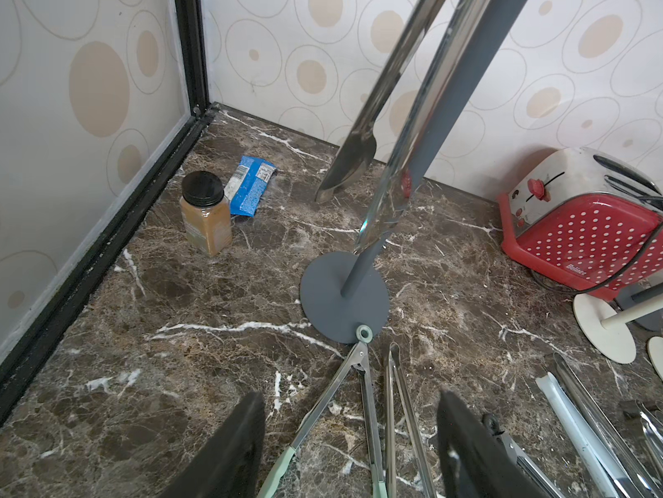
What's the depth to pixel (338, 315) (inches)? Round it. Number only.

15

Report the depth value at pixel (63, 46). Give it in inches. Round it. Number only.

12

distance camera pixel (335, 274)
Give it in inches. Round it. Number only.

17

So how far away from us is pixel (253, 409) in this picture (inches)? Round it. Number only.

3

